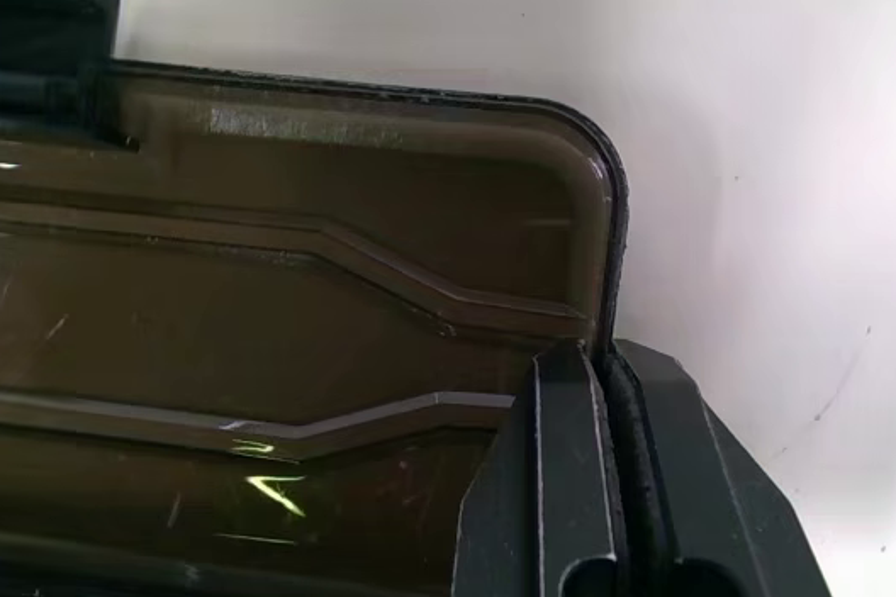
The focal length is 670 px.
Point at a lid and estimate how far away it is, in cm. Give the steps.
Location: (146, 397)
Endpoints: (220, 596), (300, 79)
Size in pixels = sqrt((300 - 220)**2 + (596 - 79)**2) = 523 px
Physical size ~ 7.9 cm
Depth = focal length * physical size / size in pixels = 670 * 7.9 / 523 = 10.1 cm
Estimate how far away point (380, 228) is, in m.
0.10
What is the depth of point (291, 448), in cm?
10.3
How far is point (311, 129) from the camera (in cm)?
9.7
